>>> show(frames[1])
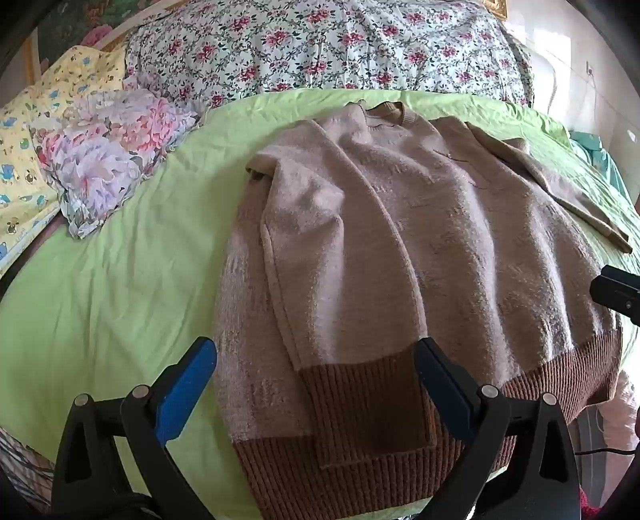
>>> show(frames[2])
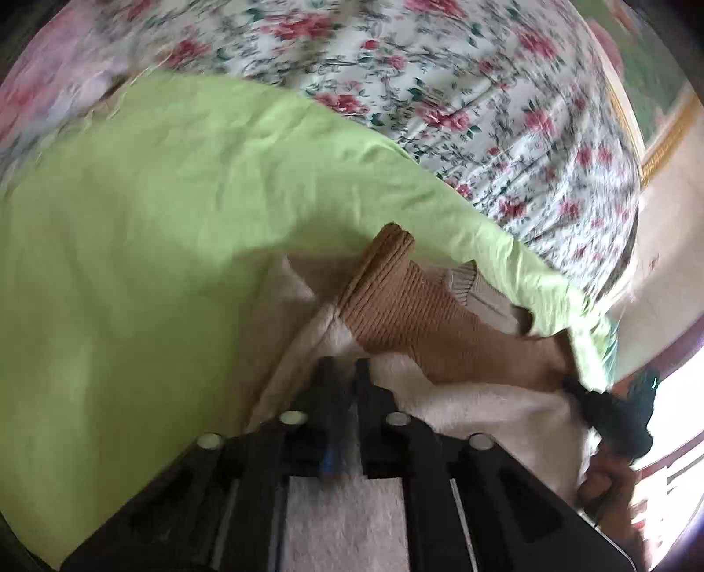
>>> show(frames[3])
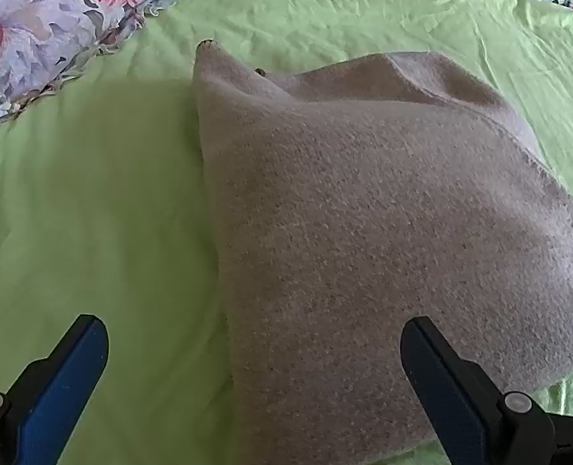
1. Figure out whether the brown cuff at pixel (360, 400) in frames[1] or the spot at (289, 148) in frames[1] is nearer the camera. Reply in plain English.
Closer: the brown cuff at pixel (360, 400) in frames[1]
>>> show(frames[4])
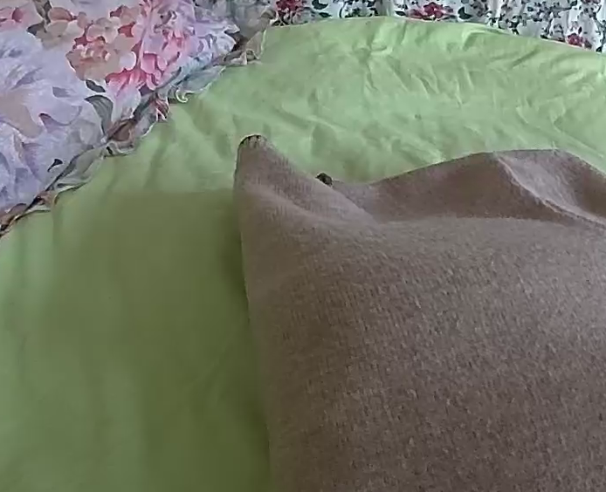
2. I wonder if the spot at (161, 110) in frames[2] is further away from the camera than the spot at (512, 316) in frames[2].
no
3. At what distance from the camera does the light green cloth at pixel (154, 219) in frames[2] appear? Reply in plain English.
Roughly 4.5 inches from the viewpoint.
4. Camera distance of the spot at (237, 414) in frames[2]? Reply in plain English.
I'd estimate 4.3 inches.
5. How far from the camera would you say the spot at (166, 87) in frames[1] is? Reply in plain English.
Maybe 17.1 inches.
